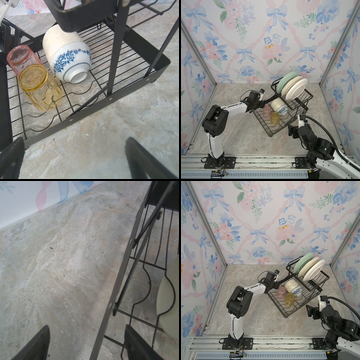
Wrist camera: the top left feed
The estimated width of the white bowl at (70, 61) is 9.4 cm.
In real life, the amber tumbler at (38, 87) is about 11.6 cm long.
